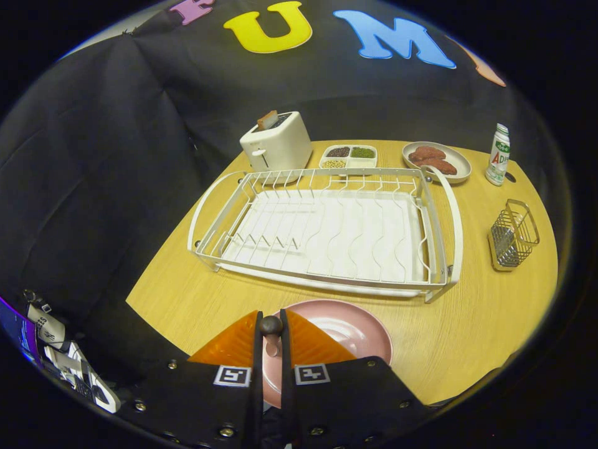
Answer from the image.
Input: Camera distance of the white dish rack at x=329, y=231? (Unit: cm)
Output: 36.8
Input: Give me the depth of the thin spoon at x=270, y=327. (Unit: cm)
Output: 10.6
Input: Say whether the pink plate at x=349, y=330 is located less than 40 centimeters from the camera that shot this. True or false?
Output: True
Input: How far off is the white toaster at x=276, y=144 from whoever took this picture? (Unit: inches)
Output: 17.2
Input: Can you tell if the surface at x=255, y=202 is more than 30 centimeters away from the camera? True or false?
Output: True
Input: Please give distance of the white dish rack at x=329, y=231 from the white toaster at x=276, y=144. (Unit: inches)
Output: 10.1
